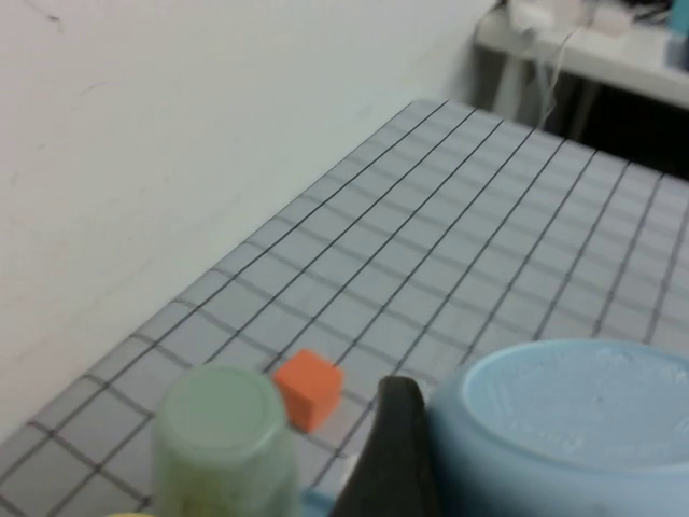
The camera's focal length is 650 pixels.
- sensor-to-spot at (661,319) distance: 563 mm
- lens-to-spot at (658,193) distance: 743 mm
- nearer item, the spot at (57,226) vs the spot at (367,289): the spot at (57,226)
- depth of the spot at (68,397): 472 mm
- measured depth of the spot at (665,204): 724 mm
